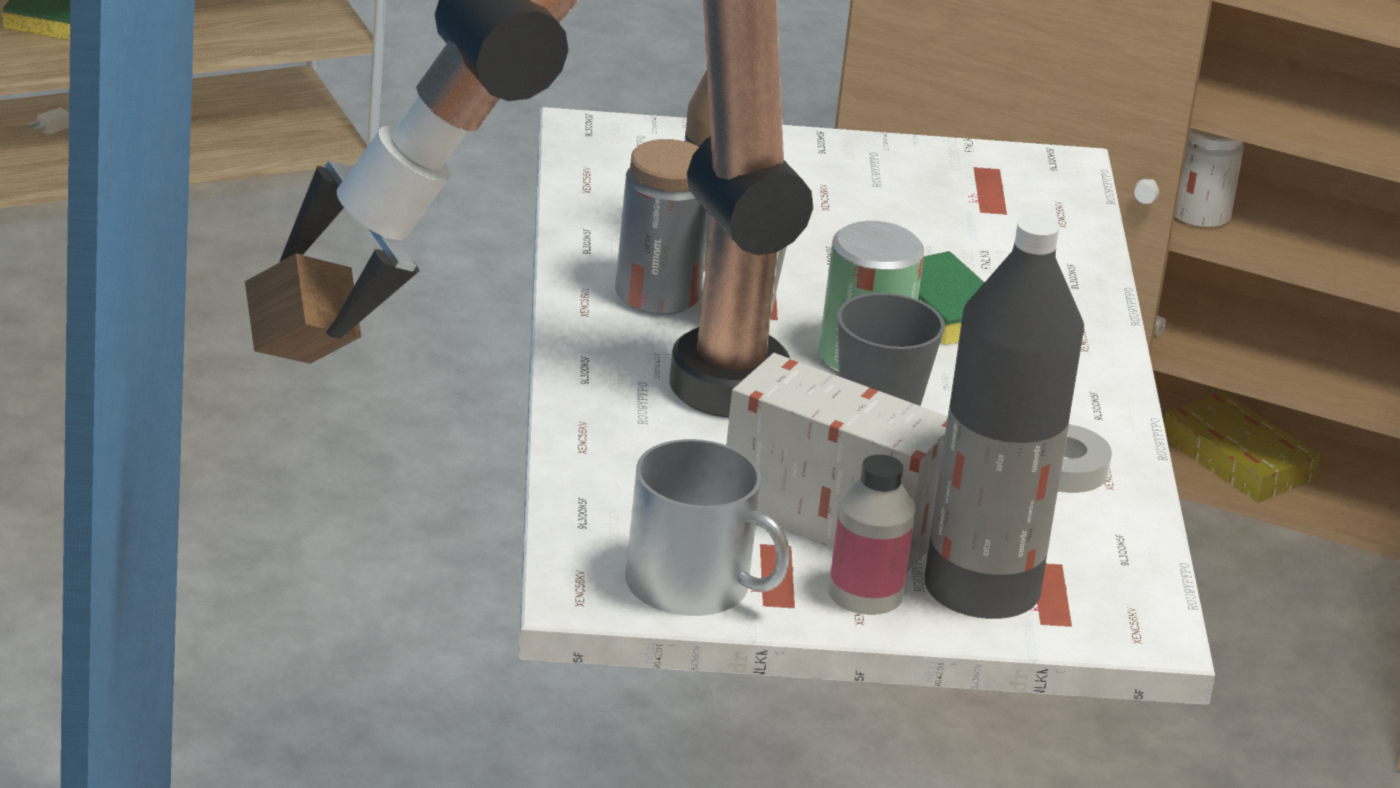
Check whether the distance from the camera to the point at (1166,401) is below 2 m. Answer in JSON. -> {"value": false}
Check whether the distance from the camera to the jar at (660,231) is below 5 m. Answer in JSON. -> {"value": true}
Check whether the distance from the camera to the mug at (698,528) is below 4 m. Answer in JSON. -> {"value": true}
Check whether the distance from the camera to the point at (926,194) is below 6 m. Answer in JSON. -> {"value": true}
